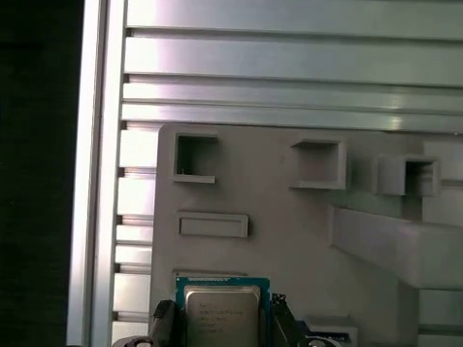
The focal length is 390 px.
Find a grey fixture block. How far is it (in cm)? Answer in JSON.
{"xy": [427, 255], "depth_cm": 17.1}
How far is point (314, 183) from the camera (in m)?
0.273
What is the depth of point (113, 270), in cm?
32.1
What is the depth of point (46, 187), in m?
1.177
